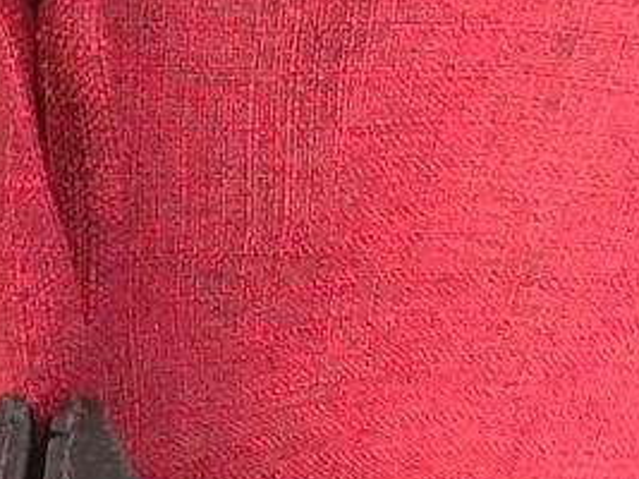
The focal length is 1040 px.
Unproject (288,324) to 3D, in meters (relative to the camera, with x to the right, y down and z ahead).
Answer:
(-0.007, 0.017, 0.209)

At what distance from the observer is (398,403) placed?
0.720 feet

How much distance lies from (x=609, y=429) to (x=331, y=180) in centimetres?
8.3

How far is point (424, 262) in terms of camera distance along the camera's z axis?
210 millimetres

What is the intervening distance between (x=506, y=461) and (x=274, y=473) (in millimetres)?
49

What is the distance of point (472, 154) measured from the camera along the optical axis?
0.205 m

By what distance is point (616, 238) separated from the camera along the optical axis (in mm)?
217

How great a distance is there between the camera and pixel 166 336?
0.667ft

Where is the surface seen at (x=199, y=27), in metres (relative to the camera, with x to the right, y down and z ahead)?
(-0.022, -0.038, 0.186)

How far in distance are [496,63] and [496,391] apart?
0.067 meters

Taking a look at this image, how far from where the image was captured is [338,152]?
0.654 feet

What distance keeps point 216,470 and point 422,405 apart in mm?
44

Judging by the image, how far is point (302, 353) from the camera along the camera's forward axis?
212 mm

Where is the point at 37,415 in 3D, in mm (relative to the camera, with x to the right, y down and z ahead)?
(-37, 23, 133)

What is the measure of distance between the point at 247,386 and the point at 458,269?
1.85 inches

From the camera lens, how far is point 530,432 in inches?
8.97

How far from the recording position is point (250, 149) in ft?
0.642

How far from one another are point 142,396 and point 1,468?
99 mm
